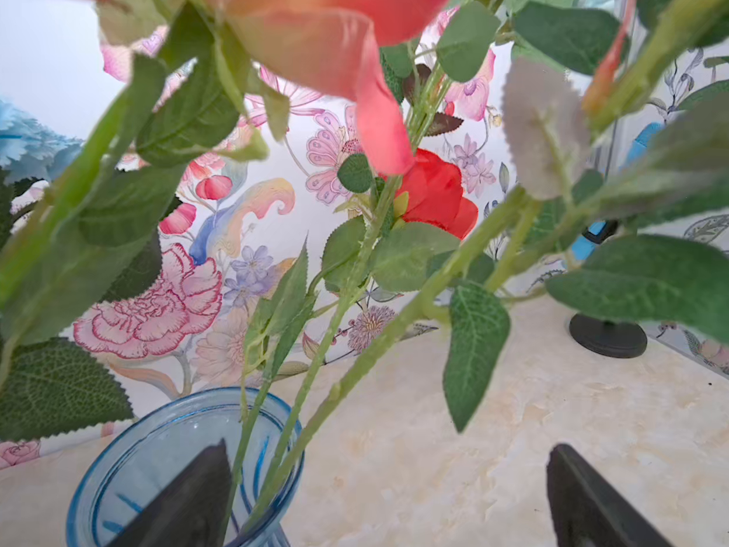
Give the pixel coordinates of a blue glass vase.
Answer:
(174, 451)

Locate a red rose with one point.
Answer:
(433,197)

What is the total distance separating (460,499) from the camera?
0.409 meters

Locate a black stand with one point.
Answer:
(607,335)

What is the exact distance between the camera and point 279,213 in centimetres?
50.5

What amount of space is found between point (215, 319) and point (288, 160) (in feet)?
0.693

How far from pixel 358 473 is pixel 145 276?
354 mm

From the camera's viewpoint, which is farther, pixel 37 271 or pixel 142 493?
pixel 142 493

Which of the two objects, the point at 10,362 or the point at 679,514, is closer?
the point at 10,362

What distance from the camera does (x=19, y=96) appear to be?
0.373 metres

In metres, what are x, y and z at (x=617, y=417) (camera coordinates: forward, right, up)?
(0.485, 0.319, -0.168)

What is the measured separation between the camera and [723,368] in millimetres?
603

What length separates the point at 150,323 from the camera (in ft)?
1.612

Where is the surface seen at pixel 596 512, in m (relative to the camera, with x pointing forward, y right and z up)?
(0.074, 0.044, -0.042)

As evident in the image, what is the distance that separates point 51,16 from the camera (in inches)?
14.22

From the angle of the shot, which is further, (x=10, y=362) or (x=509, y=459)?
(x=509, y=459)

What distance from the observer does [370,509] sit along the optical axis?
407mm

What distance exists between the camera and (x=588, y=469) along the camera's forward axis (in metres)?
0.083

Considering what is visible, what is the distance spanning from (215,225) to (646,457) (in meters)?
0.555

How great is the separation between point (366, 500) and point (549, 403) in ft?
0.870
